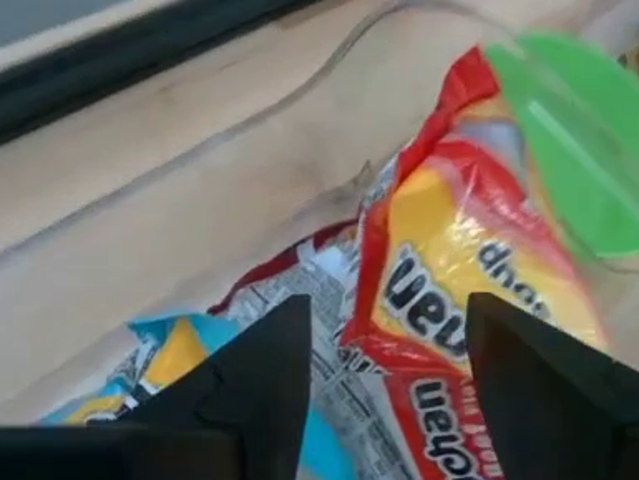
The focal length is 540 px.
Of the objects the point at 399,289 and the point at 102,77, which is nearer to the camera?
the point at 399,289

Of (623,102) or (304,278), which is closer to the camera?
(304,278)

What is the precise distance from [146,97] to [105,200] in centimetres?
5.5

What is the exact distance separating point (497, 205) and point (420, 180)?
0.02 m

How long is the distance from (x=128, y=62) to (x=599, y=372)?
0.769ft

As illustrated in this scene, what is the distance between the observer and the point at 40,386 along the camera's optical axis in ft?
0.66

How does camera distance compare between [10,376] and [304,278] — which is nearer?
[304,278]

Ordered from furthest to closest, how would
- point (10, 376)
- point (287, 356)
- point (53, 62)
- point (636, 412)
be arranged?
point (53, 62), point (10, 376), point (287, 356), point (636, 412)

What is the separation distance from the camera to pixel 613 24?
318mm

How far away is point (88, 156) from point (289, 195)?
8.8cm

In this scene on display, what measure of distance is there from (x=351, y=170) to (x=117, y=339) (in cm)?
12.8

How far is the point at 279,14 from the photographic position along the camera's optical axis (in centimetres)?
28.5

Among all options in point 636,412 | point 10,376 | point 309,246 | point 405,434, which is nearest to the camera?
point 636,412

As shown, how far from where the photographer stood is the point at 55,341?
207 millimetres

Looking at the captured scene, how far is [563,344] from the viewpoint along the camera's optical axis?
79mm

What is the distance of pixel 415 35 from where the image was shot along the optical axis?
30.5 centimetres

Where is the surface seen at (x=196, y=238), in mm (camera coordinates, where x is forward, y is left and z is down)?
(233, 52, -1)

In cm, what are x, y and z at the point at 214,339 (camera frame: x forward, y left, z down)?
(15.4, 2.9, 2.8)

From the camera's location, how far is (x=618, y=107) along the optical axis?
0.880 feet

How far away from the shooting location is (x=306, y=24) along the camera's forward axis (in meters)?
0.29

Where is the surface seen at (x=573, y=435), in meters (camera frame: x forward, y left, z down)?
(0.066, -0.032, 0.025)

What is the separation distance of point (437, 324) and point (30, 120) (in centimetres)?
19.5

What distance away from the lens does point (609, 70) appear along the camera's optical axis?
0.26 metres
